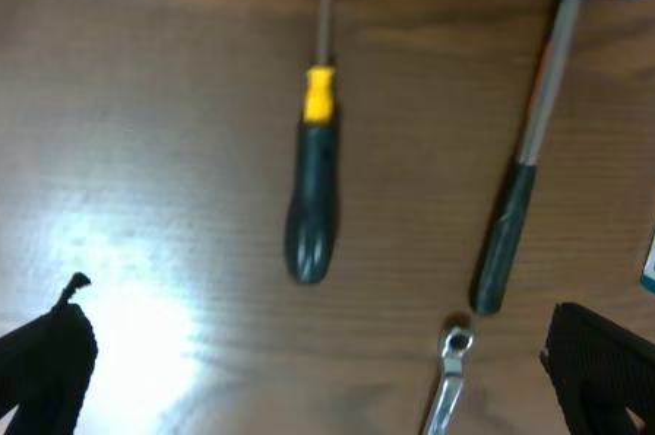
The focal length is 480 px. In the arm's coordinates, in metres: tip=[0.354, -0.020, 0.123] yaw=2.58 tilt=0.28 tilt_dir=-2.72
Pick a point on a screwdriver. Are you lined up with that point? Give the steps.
Screwdriver: pixel (312, 209)
Spot straight below the gripper: (272, 188)
Error right in the image: about 0.016 m
Error up in the image: about -0.005 m
Image right, in the arm's axes = (cos(yaw), sin(yaw)) = (cos(2.58), sin(2.58)) = (-0.846, 0.533)
Image up, in the arm's axes = (-sin(yaw), cos(yaw)) = (-0.533, -0.846)
Move = error right * image right + error up * image up = 0.016 * (-0.846, 0.533) + (-0.005) * (-0.533, -0.846) = (-0.011, 0.013) m
New position = tip + move = (0.354, -0.020) + (-0.011, 0.013) = (0.343, -0.007) m
Length of the move = sqrt((-0.011)^2 + 0.013^2) = 0.017 m
Lined up (within 0.02 m)? 0.017 < 0.02, so yes
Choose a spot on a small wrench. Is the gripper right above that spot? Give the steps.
Small wrench: pixel (458, 339)
Spot straight below the gripper: (272, 188)
Error right in the image: about 0.098 m
Error up in the image: about -0.087 m
Image right, in the arm's axes = (cos(yaw), sin(yaw)) = (cos(2.58), sin(2.58)) = (-0.846, 0.533)
Image up, in the arm's axes = (-sin(yaw), cos(yaw)) = (-0.533, -0.846)
Move = error right * image right + error up * image up = 0.098 * (-0.846, 0.533) + (-0.087) * (-0.533, -0.846) = (-0.037, 0.126) m
New position = tip + move = (0.354, -0.020) + (-0.037, 0.126) = (0.317, 0.106) m
Length of the move = sqrt((-0.037)^2 + 0.126^2) = 0.131 m
Lined up (within 0.02 m)? 0.131 >= 0.02, so no
